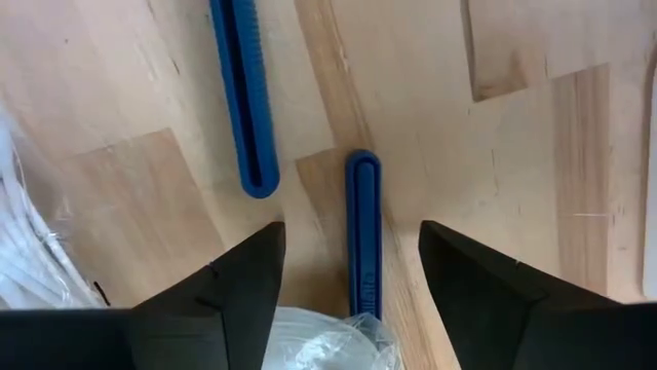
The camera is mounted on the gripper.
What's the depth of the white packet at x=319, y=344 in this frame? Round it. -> 11 centimeters
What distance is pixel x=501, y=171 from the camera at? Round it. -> 10 centimeters
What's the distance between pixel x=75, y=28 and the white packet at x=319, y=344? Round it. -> 11 centimeters
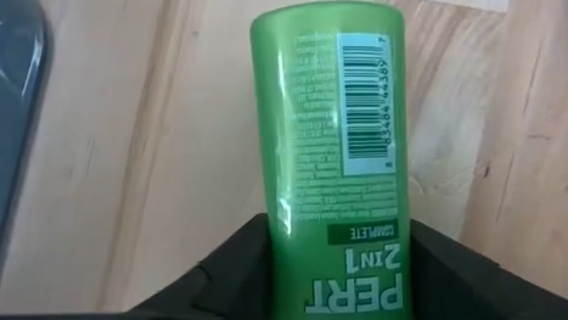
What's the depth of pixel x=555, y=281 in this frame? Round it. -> 10 centimeters
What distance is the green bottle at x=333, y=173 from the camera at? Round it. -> 8 centimeters
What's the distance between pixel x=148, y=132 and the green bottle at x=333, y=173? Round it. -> 6 centimeters
